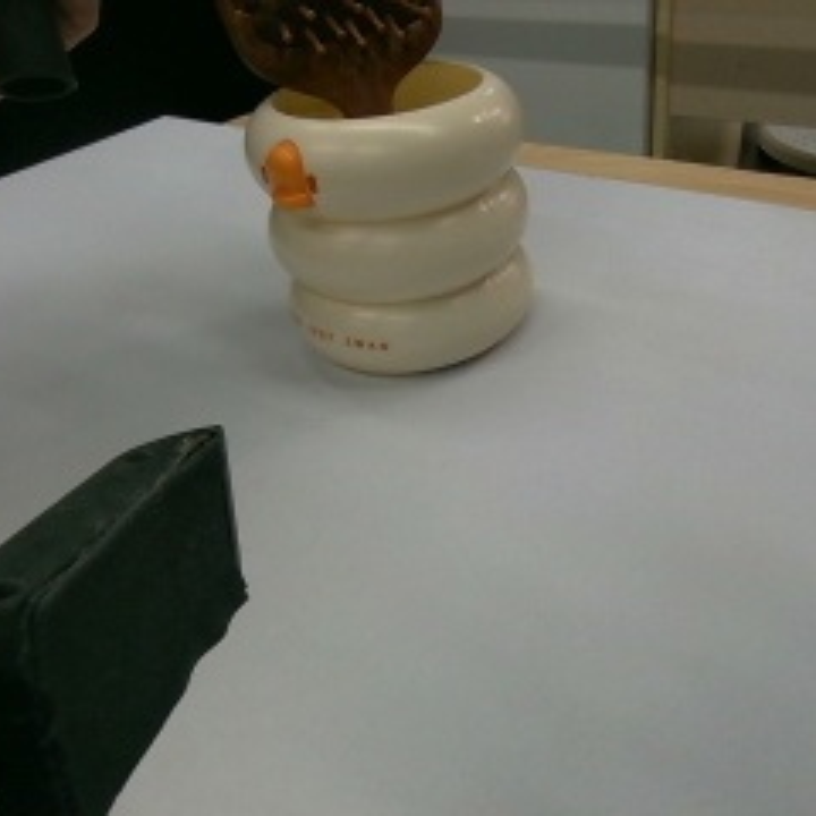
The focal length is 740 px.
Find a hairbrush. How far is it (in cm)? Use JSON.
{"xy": [338, 49], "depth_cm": 25.9}
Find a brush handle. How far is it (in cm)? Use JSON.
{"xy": [32, 35], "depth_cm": 22.2}
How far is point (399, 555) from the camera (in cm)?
22.2
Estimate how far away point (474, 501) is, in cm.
23.8
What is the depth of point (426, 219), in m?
0.260
